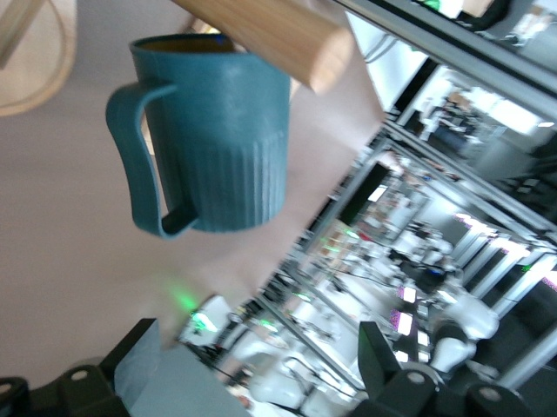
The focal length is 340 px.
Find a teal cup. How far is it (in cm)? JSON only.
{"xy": [213, 102], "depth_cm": 15.2}
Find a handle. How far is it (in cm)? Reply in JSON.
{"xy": [126, 104], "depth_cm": 14.1}
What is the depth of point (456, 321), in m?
0.858
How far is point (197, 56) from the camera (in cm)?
14.0
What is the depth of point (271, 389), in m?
1.094
